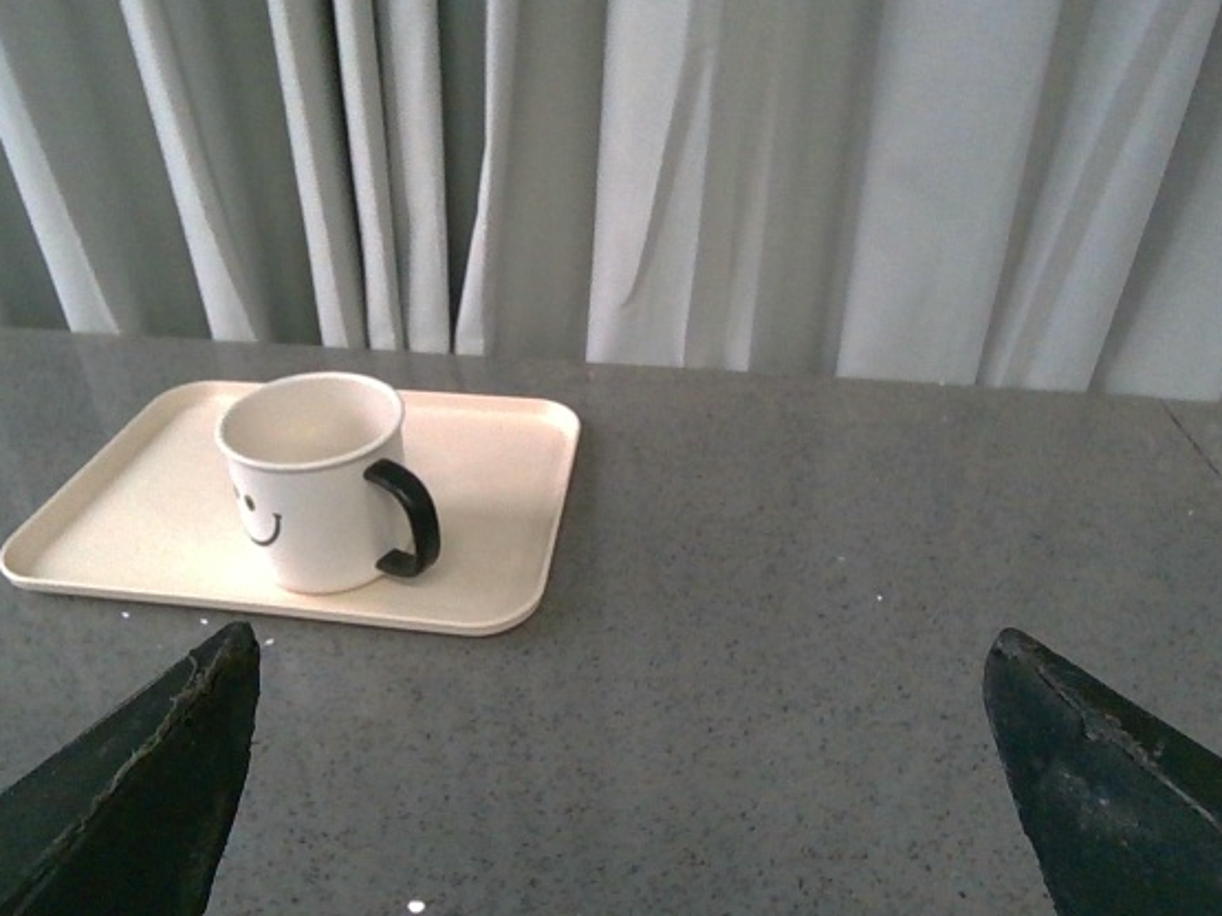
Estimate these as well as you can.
For the mug at 333,505, is its width over 200 millimeters? Yes or no? no
Can you estimate how long the mug at 333,505 is? Roughly is fine. close to 121 millimeters
